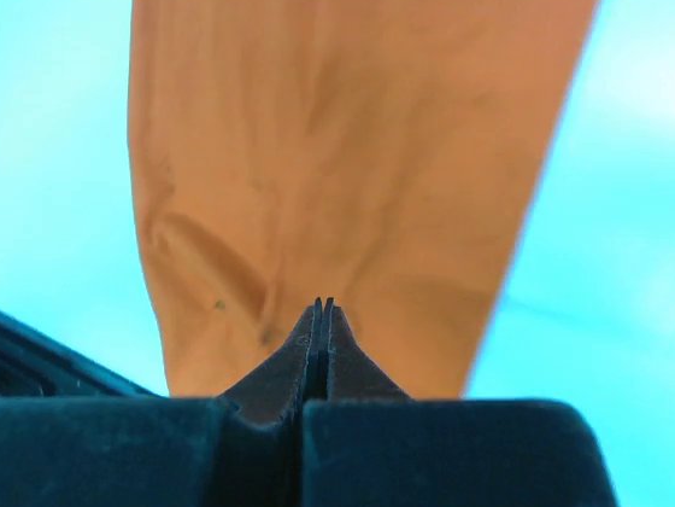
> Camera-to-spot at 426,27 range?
183mm
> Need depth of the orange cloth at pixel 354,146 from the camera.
208mm
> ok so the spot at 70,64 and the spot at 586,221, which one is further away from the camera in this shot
the spot at 70,64
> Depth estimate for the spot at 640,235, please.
171mm
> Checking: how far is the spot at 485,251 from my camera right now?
195mm
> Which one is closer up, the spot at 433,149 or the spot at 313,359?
the spot at 313,359
